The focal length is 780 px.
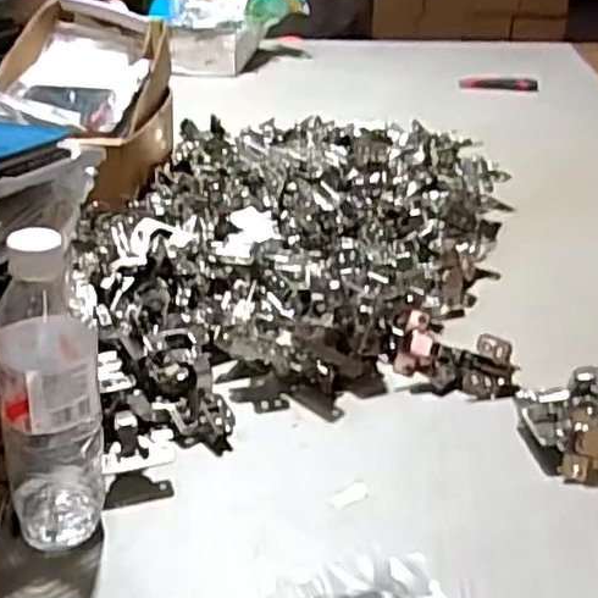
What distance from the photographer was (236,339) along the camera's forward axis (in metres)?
0.70

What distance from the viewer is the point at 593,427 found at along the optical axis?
0.62m

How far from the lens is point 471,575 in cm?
52.5

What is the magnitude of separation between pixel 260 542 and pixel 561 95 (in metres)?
1.30

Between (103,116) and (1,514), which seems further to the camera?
(103,116)

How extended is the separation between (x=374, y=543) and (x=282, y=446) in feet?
0.42

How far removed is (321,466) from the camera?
619 millimetres

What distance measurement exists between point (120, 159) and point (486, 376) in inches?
22.75

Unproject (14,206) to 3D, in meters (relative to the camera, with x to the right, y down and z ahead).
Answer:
(-0.204, -0.066, 0.548)

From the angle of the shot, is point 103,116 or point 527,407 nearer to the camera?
point 527,407

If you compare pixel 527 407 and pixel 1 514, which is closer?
pixel 1 514

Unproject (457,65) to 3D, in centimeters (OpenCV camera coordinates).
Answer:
(34.7, -51.7, 179.3)

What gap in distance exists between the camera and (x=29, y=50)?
1137 millimetres

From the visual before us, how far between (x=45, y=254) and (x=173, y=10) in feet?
4.62

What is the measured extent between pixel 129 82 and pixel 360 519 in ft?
2.41

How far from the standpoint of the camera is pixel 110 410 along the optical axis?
0.62 metres

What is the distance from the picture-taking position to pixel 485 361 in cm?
71.9

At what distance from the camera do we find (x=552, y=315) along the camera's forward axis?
41.42 inches

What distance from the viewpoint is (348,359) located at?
71.8 cm

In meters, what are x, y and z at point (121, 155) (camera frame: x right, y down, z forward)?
(-0.239, -0.193, 1.042)

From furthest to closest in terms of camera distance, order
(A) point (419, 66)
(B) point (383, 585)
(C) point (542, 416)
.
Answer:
(A) point (419, 66) → (C) point (542, 416) → (B) point (383, 585)

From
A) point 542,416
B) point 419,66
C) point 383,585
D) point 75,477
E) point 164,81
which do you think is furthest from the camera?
point 419,66

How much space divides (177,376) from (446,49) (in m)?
1.38
